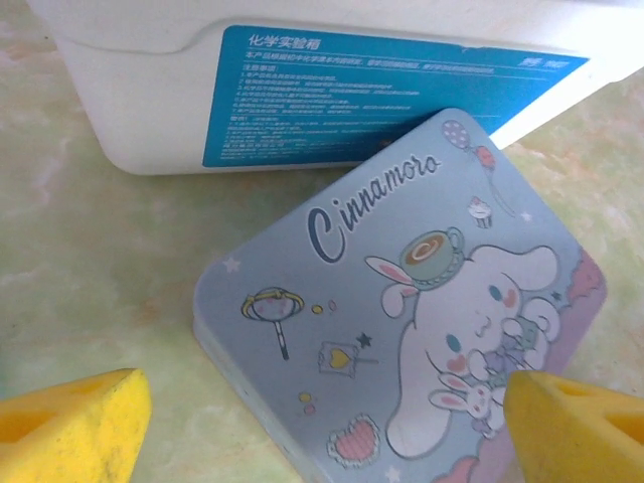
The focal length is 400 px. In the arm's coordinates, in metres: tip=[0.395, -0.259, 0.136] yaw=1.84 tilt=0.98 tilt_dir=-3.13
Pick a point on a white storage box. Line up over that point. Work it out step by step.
White storage box: pixel (193, 86)
Where the gripper would land: (279, 379)
Gap right in the image ≈ -0.044 m
Gap up in the image ≈ 0.094 m
Image right, in the arm's axes = (cos(yaw), sin(yaw)) = (cos(1.84), sin(1.84)) = (-0.266, 0.964)
Image up, in the arm's axes = (-sin(yaw), cos(yaw)) = (-0.964, -0.266)
Move = gap right × image right + gap up × image up = -0.044 × (-0.266, 0.964) + 0.094 × (-0.964, -0.266) = (-0.079, -0.067) m
Target = tip + move = (0.395, -0.259) + (-0.079, -0.067) = (0.316, -0.326) m
Distance to move = √((-0.079)² + (-0.067)²) = 0.104 m
Lined up before the move (within 0.02 m)? 0.104 ≥ 0.02, so no
